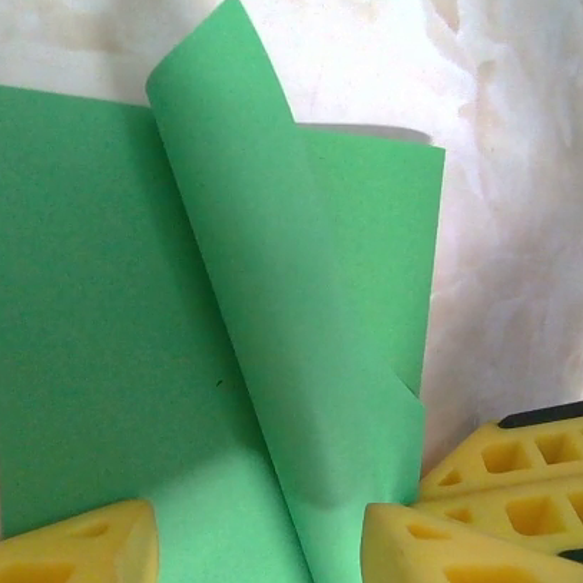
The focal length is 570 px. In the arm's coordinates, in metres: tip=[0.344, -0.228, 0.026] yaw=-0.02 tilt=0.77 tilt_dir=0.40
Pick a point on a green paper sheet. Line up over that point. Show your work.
Green paper sheet: pixel (121, 394)
Spot straight below the gripper: (214, 504)
Error right in the image ≈ -0.017 m
Error up in the image ≈ 0.024 m
Image right, in the arm's axes = (cos(yaw), sin(yaw)) = (cos(-0.02), sin(-0.02)) = (1.000, -0.020)
Image up, in the arm's axes = (-sin(yaw), cos(yaw)) = (0.020, 1.000)
Move = error right * image right + error up * image up = -0.017 * (1.000, -0.020) + 0.024 * (0.020, 1.000) = (-0.017, 0.024) m
Goal = tip + move = (0.344, -0.228) + (-0.017, 0.024) = (0.327, -0.204) m
Distance to move = sqrt((-0.017)^2 + 0.024^2) = 0.029 m
Lined up already (within 0.02 m)? 0.029 >= 0.02, so no
